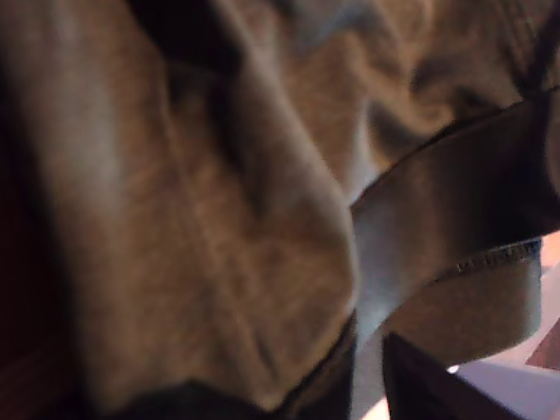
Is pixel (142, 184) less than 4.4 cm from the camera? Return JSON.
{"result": false}
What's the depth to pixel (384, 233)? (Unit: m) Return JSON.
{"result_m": 0.157}
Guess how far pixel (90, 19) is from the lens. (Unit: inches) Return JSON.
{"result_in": 3.7}
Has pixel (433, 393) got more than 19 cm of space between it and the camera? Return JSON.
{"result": false}
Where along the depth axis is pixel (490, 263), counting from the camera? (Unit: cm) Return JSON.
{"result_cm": 18.8}
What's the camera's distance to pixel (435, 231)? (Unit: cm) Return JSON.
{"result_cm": 17.0}
